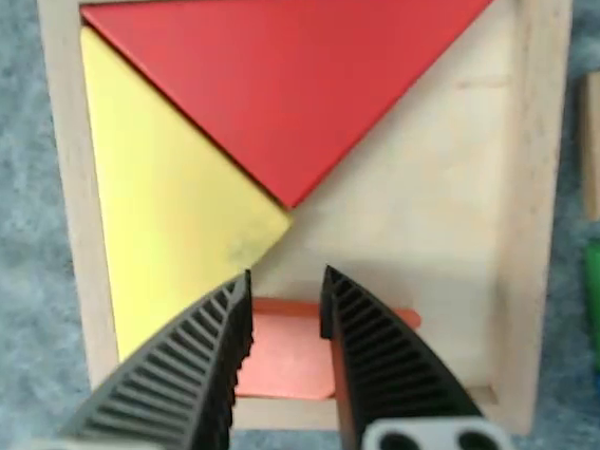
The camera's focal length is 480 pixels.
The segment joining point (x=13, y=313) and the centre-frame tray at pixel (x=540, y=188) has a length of 15cm.
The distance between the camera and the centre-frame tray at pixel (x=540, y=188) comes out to 12cm.
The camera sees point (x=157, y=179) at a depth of 12cm.
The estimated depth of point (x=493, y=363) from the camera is 13cm.
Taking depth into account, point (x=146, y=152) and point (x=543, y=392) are 13cm apart.
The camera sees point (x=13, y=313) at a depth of 14cm.
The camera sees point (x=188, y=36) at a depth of 11cm.
